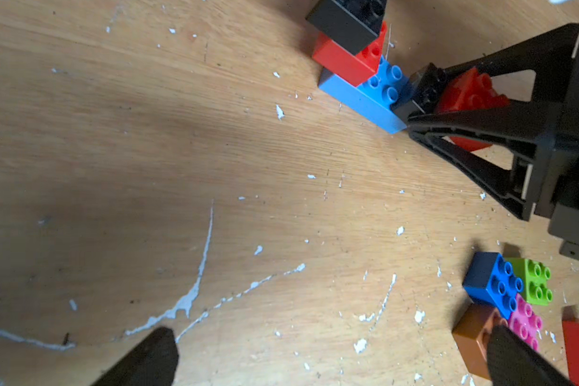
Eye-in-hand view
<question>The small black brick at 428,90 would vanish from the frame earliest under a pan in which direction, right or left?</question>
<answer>left</answer>
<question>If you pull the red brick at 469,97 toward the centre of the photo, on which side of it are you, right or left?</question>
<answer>left</answer>
